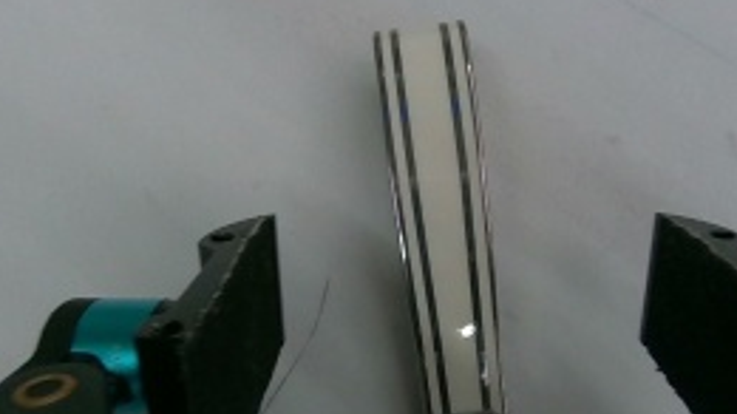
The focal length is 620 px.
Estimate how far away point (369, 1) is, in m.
0.134
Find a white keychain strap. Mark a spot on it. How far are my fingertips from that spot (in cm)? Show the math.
Where the fingertips would meet: at (448, 270), depth ≈ 11.2 cm
White keychain strap: at (437, 222), depth ≈ 11.5 cm
Ahead = object depth − fingertip depth = 11.5 − 11.2 = 0.3 cm
Right of the fingertips ≈ -0.2 cm
Down from the fingertips ≈ -0.9 cm
Distance = √(ahead² + right² + down²) = √(0.3² + (-0.2)² + (-0.9)²) = 1.0 cm
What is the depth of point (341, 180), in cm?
12.6
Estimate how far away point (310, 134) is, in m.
0.129
